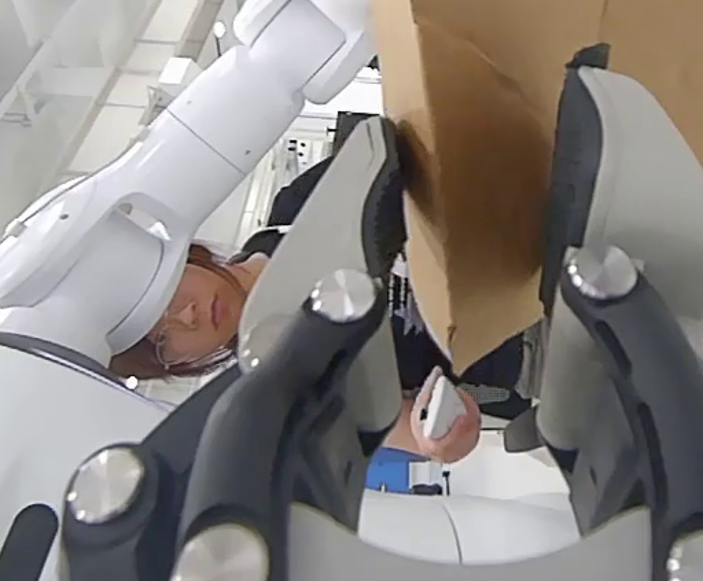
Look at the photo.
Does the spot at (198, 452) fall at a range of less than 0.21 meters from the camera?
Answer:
Yes.
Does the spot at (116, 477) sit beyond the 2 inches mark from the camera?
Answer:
Yes.
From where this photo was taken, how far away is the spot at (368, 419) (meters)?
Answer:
Around 0.094 meters.
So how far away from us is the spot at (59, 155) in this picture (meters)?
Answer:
Approximately 5.317 meters.
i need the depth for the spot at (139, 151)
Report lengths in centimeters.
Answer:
Somewhere near 59.3 centimeters.
